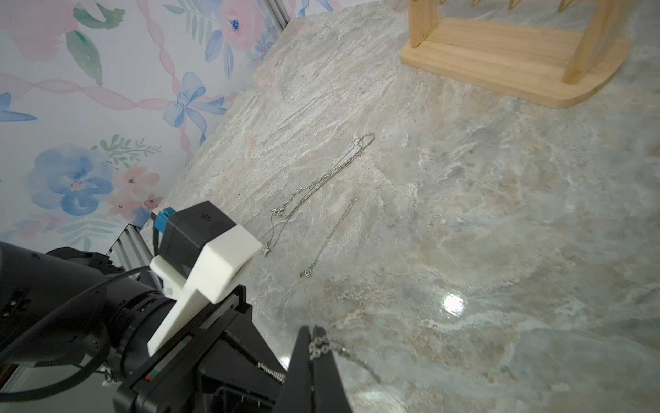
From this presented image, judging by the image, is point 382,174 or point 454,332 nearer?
point 454,332

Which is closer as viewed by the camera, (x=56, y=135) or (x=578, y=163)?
(x=578, y=163)

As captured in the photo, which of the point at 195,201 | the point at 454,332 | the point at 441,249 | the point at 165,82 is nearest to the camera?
the point at 454,332

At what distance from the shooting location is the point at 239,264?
12.1 cm

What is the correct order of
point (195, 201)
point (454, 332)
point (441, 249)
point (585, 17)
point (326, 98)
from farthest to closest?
point (195, 201)
point (326, 98)
point (585, 17)
point (441, 249)
point (454, 332)

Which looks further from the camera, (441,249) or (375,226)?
(375,226)

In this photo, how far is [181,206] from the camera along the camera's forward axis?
53.7cm

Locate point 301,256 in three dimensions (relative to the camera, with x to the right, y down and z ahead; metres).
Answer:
(-0.019, 0.066, 0.327)

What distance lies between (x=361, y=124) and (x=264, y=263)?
0.855 feet

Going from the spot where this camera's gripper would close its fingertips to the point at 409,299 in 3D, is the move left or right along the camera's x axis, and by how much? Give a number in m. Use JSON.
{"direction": "right", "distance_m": 0.099}

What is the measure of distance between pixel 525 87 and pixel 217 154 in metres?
0.57

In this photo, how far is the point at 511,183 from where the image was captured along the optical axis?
0.805 feet

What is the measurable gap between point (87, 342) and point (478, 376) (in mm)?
301

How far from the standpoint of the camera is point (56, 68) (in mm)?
449

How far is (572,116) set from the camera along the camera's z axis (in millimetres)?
247

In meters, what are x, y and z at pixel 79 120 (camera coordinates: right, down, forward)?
(-0.506, -0.172, 0.495)

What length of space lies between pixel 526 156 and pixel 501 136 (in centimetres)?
3.6

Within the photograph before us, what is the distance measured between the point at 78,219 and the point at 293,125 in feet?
1.82

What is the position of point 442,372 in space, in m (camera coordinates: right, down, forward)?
(0.114, 0.139, 0.207)

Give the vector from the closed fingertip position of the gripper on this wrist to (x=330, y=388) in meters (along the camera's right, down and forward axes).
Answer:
(0.004, -0.004, -0.032)

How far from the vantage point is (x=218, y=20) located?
62.9 cm

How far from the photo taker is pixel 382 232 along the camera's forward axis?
0.945 feet

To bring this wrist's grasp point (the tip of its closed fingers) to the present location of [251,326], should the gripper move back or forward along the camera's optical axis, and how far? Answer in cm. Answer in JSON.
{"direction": "forward", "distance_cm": 7.6}

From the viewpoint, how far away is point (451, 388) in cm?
20.0

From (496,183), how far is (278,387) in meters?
0.28

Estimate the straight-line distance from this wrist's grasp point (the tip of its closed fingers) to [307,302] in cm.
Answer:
21.0

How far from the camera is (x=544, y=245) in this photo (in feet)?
0.69
